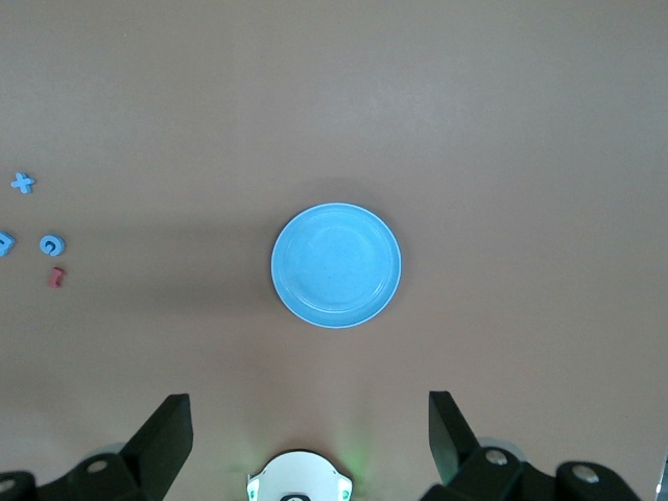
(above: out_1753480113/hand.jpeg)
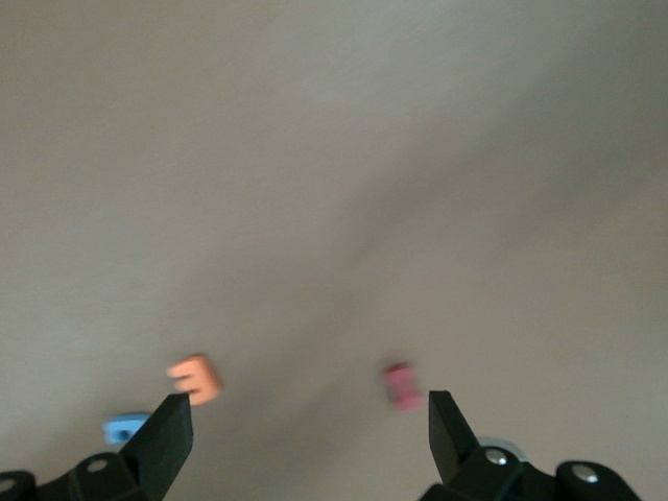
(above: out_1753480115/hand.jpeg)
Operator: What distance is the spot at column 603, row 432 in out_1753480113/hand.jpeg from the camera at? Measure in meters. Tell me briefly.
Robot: Close to 0.718 meters.
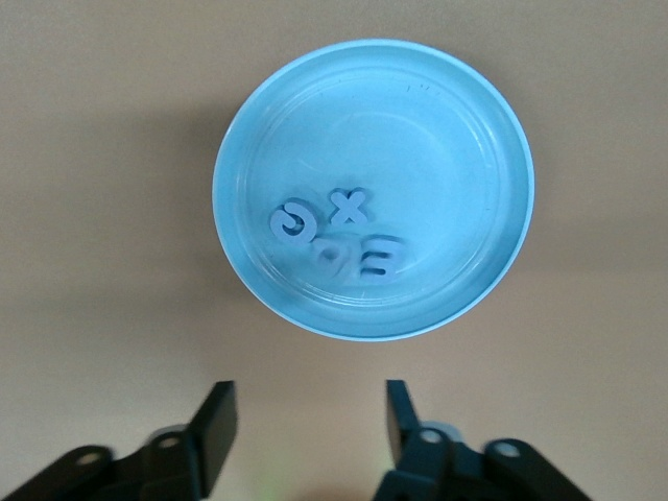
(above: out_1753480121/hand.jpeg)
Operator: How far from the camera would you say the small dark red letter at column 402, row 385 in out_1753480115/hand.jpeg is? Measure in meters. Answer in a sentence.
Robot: I'd say 0.281 meters.
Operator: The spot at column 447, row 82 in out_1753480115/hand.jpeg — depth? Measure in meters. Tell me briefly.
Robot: Estimated at 0.250 meters.
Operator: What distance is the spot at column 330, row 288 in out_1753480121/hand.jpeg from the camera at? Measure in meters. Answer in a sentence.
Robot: The camera is 0.295 meters from the spot at column 330, row 288 in out_1753480121/hand.jpeg.
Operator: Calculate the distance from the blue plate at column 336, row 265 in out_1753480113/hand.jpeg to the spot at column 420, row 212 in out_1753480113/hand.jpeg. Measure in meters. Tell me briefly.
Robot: 0.152 meters or so.
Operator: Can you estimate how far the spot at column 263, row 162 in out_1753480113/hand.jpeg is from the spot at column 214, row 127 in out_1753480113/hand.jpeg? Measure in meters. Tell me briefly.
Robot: Estimated: 0.085 meters.
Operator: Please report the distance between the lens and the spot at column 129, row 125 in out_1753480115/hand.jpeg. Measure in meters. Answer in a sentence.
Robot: The camera is 0.249 meters from the spot at column 129, row 125 in out_1753480115/hand.jpeg.
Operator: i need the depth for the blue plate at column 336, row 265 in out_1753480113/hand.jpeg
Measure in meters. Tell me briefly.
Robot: Roughly 0.632 meters.
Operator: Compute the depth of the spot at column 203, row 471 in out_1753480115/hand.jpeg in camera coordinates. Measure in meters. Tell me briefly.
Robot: 0.299 meters.
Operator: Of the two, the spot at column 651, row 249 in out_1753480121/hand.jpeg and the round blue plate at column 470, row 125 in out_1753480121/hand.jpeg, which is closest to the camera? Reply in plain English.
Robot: Looks like the round blue plate at column 470, row 125 in out_1753480121/hand.jpeg.
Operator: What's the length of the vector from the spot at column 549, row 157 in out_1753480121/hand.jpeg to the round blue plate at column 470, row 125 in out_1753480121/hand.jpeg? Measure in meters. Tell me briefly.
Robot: 0.059 meters or so.
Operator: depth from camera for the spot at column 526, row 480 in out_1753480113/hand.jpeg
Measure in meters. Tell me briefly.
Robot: Maybe 0.099 meters.
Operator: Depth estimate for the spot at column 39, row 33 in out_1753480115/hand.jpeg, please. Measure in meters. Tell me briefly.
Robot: 0.238 meters from the camera.
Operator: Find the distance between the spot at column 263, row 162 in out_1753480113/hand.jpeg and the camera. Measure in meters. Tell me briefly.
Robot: Somewhere near 0.598 meters.
